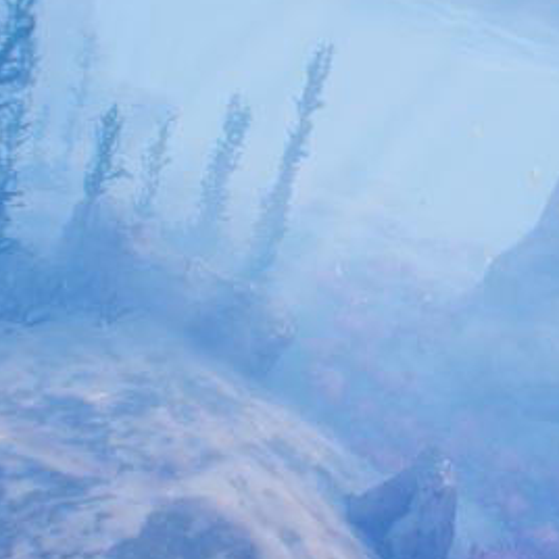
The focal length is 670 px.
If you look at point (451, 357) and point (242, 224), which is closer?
point (451, 357)

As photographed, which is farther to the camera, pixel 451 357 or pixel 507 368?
pixel 451 357

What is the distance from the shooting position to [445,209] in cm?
5138

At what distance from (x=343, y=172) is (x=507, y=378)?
28.9 m

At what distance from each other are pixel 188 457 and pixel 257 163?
34838 mm

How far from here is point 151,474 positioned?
32.7 feet

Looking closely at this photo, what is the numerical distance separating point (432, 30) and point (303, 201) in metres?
19.8

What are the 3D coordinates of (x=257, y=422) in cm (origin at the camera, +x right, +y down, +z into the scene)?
(-27, 274, 1442)

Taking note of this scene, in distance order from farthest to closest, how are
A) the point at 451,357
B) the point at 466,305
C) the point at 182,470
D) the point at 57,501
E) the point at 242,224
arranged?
the point at 242,224 > the point at 466,305 > the point at 451,357 > the point at 182,470 > the point at 57,501

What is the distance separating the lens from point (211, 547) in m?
8.71

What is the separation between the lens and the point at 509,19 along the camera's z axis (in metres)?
31.5

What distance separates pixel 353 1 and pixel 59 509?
44.2m

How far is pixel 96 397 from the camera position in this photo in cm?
1280

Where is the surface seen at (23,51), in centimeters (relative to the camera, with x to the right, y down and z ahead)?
(-551, -519, 1566)

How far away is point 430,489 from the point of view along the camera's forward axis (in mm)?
12384

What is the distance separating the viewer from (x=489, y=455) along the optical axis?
1892 centimetres

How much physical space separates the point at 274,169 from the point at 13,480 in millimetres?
35026

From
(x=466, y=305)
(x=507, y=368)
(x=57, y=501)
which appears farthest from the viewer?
(x=466, y=305)

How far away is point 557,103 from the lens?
67667mm

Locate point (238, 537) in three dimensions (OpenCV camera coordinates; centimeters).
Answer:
(-36, 301, 894)

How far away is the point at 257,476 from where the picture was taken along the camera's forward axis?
10.7 meters

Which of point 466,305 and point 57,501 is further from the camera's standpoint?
point 466,305

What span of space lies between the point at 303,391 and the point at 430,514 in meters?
7.93
